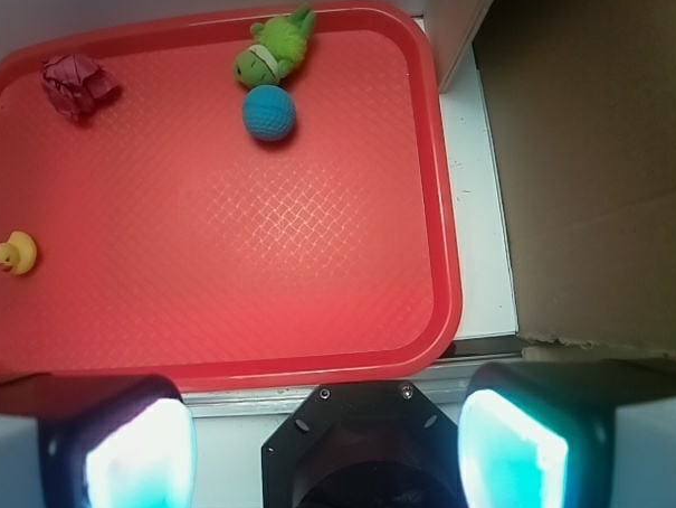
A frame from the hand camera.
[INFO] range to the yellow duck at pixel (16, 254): 289 mm
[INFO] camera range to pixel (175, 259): 310 mm
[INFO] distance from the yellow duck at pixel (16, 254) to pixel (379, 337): 324 mm
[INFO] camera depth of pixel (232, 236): 314 mm
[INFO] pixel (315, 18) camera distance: 327 mm
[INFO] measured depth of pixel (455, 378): 312 mm
